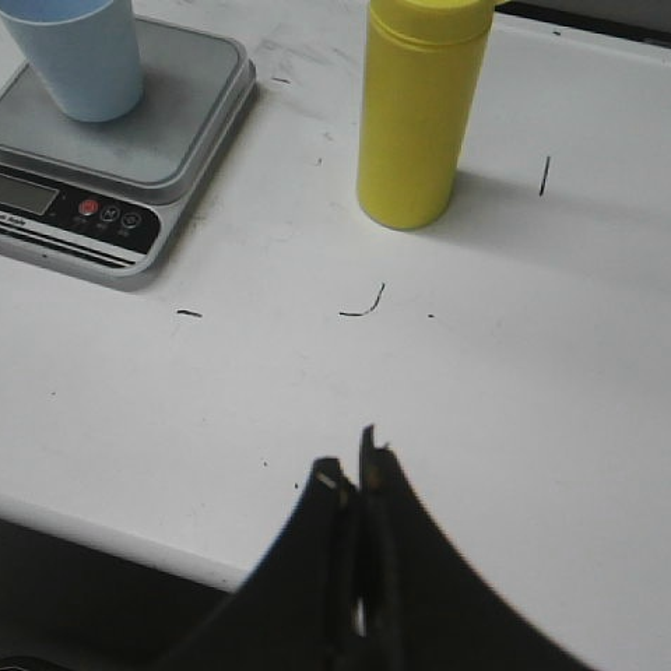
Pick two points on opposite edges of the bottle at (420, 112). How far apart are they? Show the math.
Actual span ≈ 5.9 cm
Edges: (363, 109), (468, 116)
Span in the image = √((468 - 363)² + (116 - 109)²) = 105 px
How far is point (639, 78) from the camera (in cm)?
54.4
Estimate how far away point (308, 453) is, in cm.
37.9
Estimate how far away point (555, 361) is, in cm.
41.4
